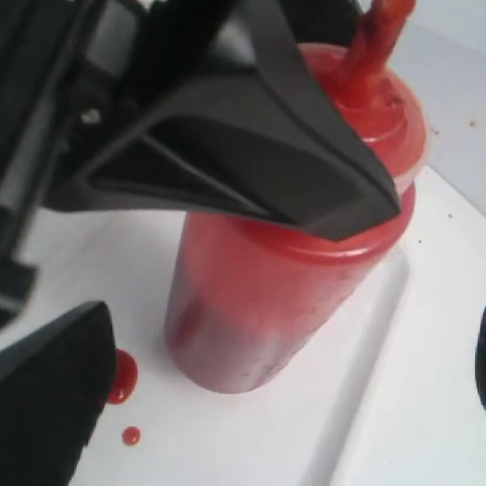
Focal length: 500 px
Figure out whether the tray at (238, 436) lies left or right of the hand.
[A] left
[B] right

A

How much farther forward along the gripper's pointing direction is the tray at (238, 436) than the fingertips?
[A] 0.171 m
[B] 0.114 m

B

